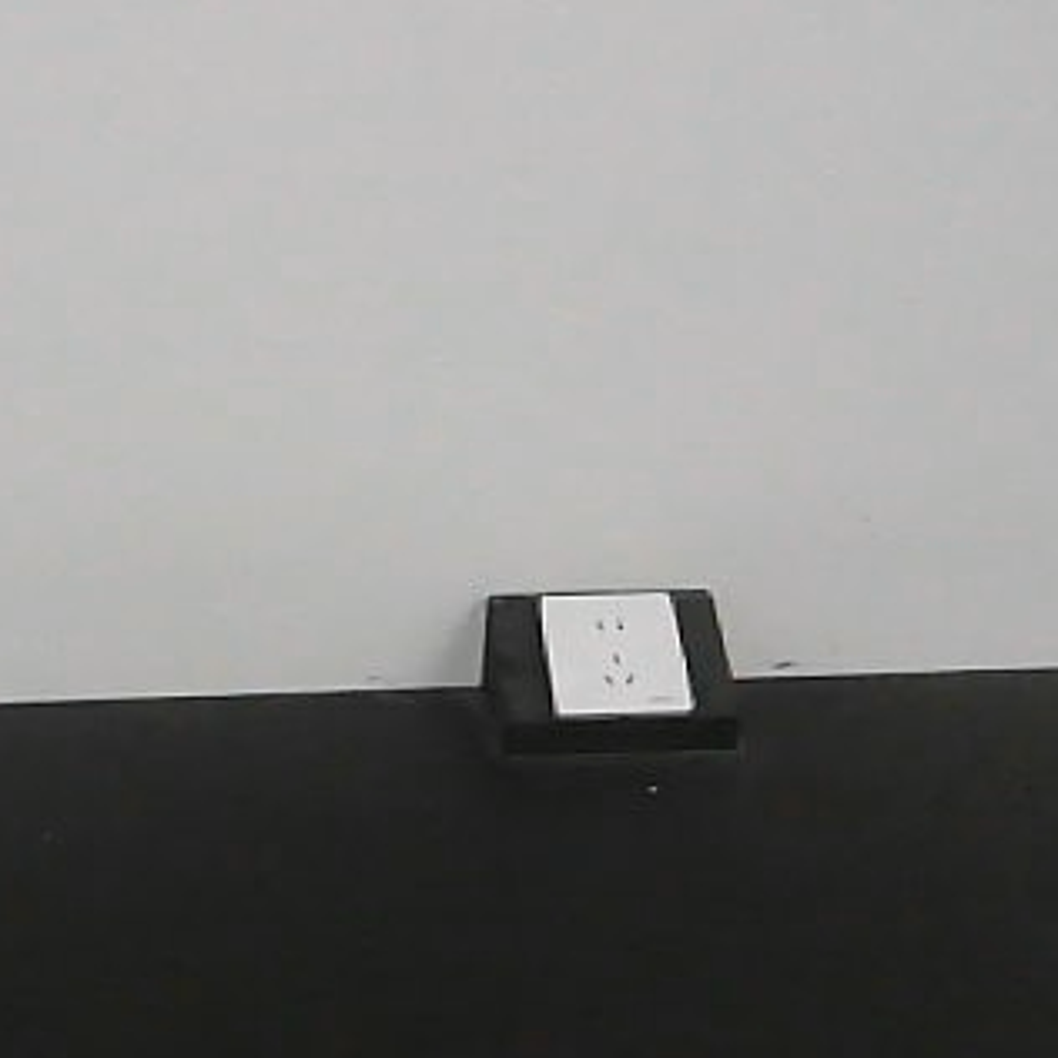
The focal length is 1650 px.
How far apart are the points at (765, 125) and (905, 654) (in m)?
0.373
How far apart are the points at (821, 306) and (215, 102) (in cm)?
38.3
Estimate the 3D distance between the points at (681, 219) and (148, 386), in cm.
33.1
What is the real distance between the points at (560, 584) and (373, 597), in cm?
12.0
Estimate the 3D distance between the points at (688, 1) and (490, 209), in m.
0.156
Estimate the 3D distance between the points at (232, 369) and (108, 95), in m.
0.174
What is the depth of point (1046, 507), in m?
1.076
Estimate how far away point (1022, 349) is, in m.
1.027
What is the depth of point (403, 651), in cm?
108.1
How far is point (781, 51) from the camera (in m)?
0.942
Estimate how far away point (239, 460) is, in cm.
101.4
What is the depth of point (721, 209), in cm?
97.2
